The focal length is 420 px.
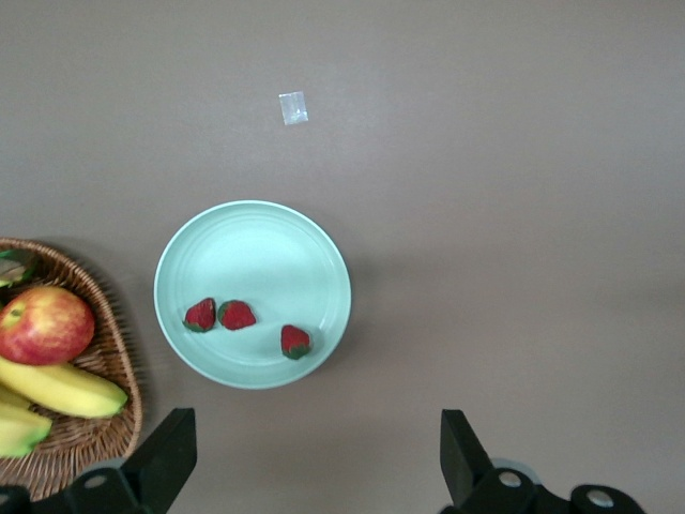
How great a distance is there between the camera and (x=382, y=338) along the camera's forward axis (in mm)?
468

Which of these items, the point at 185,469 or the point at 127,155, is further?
the point at 127,155

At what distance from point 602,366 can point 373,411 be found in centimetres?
28.2

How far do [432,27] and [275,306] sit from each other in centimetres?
33.2

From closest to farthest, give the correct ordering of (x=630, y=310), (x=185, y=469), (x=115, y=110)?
(x=185, y=469), (x=115, y=110), (x=630, y=310)

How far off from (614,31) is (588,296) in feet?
0.936

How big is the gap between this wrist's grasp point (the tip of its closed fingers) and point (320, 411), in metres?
0.333

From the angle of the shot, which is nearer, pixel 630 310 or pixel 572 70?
pixel 572 70

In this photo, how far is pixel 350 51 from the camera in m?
0.415

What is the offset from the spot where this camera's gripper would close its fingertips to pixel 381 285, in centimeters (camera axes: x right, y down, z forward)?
(5.0, -3.6, 29.4)

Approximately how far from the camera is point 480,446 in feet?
0.403

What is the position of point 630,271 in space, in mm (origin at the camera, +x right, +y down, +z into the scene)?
(331, 11, 478)

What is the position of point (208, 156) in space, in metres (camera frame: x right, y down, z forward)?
(-0.140, -0.107, 0.422)

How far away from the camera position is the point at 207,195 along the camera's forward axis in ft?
1.406

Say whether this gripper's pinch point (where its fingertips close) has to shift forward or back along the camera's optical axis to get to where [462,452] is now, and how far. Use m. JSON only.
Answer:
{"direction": "back", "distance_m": 0.044}

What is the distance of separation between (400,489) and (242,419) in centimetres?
21.2

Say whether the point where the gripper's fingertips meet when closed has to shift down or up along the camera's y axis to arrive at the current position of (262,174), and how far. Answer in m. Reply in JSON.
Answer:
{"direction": "up", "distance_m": 0.153}

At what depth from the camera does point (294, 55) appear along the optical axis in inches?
16.22

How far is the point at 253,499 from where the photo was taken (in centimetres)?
49.0

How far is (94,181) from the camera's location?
0.417 m

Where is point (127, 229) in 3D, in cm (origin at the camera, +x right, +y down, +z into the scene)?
(-22.6, -3.3, 42.8)

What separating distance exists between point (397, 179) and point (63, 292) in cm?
34.5

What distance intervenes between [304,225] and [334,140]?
0.093 metres

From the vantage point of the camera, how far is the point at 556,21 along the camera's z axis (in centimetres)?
42.5

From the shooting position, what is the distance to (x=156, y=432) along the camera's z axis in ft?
0.423

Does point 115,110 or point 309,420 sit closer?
point 115,110

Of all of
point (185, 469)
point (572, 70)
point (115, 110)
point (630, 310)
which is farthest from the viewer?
point (630, 310)
